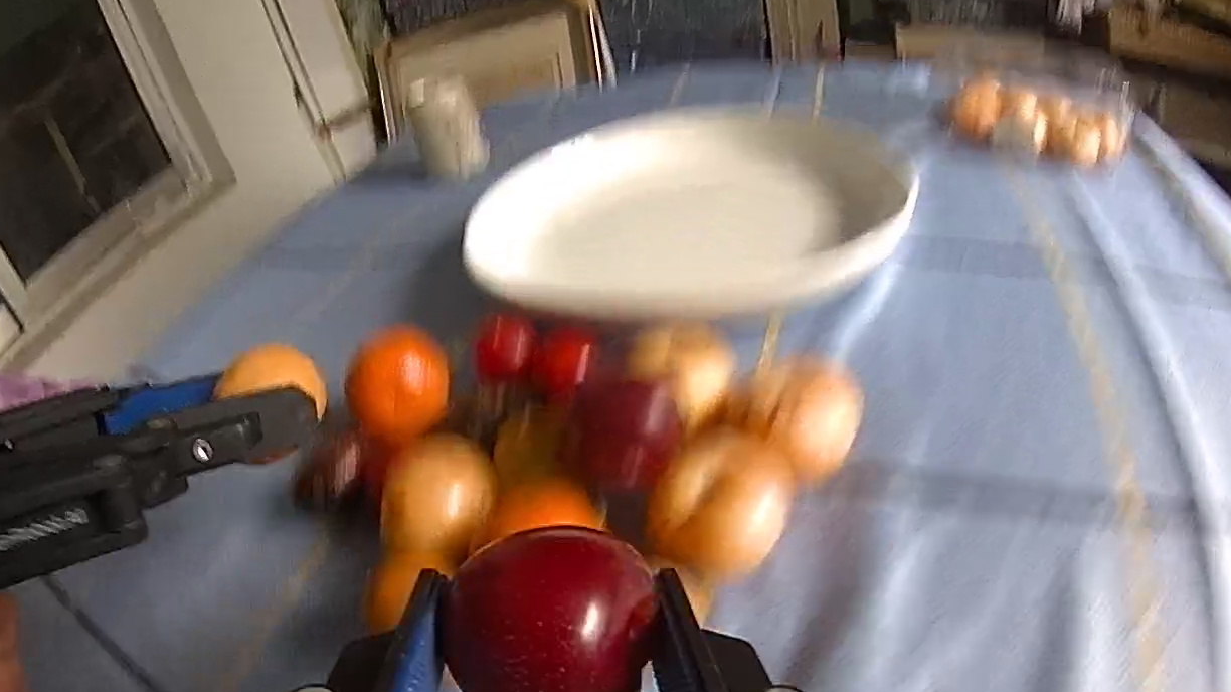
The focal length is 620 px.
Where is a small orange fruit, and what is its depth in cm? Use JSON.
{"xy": [395, 386], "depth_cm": 25.6}
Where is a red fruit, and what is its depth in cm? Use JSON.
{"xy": [552, 614], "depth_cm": 9.7}
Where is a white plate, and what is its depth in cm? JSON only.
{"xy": [708, 209], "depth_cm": 36.0}
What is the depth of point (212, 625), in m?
0.237
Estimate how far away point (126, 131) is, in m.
1.095
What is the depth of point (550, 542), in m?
0.107
